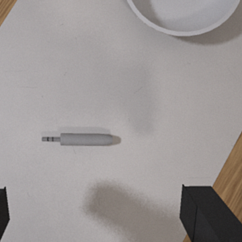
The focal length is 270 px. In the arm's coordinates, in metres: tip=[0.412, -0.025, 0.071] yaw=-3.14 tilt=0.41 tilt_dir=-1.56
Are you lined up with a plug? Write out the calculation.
Plug: at (81, 139)
Going straight down, the gripper lands at: (93, 187)
Gap right in the picture ≈ -0.008 m
Gap up in the picture ≈ 0.035 m
Picture right, in the arm's axes = (cos(yaw), sin(yaw)) = (cos(-3.14), sin(-3.14)) = (-1.000, -0.002)
Picture up, in the arm's axes = (-sin(yaw), cos(yaw)) = (0.002, -1.000)
Move = gap right × picture right + gap up × picture up = -0.008 × (-1.000, -0.002) + 0.035 × (0.002, -1.000) = (0.008, -0.035) m
New position = tip + move = (0.412, -0.025) + (0.008, -0.035) = (0.420, -0.060) m
Distance to move = √(0.008² + (-0.035)²) = 0.036 m
Lined up (within 0.02 m)? 0.036 ≥ 0.02, so no
